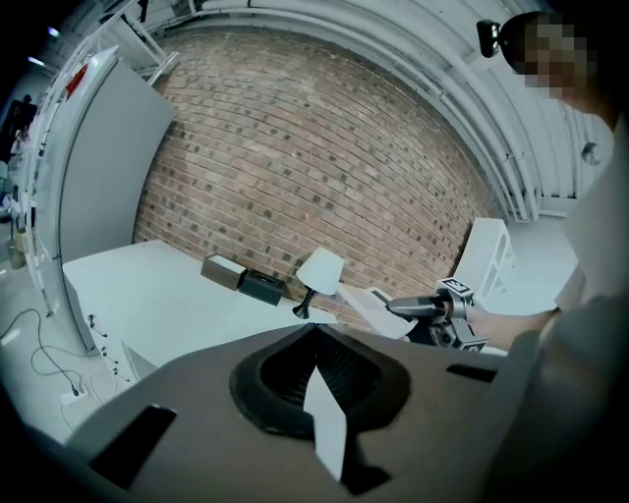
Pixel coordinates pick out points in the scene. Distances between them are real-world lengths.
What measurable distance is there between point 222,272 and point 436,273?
1475 millimetres

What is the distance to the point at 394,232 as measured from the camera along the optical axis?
866 millimetres

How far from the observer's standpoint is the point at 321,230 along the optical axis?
0.800 m

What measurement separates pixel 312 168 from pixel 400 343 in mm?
820

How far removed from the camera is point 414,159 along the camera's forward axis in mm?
785

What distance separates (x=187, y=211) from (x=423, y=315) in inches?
41.92

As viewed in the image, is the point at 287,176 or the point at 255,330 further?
the point at 287,176

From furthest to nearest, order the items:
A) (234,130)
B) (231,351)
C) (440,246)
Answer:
(440,246) > (234,130) > (231,351)

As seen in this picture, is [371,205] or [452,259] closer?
[371,205]

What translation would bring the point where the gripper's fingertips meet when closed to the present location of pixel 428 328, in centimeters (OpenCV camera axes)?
(19.1, 8.3, 9.7)

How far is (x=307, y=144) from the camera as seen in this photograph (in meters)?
0.691

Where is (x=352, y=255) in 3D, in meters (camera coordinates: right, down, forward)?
(0.220, 0.027, 0.856)

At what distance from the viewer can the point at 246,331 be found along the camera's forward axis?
472 millimetres

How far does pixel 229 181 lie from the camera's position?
0.675 metres

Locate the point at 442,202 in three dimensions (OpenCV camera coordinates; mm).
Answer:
(959, -365, 881)

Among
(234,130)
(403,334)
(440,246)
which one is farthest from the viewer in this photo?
(440,246)

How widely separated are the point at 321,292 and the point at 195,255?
2.441 ft

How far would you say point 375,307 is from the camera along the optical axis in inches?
8.94

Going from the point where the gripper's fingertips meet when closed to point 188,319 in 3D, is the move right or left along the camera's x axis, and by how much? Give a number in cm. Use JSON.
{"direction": "left", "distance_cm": 42.5}

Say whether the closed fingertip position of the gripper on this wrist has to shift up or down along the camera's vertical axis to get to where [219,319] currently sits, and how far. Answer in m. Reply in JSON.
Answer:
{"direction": "down", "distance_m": 0.195}

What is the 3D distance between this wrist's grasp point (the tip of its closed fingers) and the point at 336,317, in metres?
0.915

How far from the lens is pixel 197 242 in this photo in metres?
0.709

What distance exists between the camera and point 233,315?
0.511 m

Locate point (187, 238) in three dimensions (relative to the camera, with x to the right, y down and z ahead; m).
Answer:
(-0.732, -0.075, 0.695)

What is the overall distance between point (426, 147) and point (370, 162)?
52.1 centimetres

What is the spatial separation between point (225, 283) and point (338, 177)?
798mm

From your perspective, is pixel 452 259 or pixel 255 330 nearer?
pixel 255 330
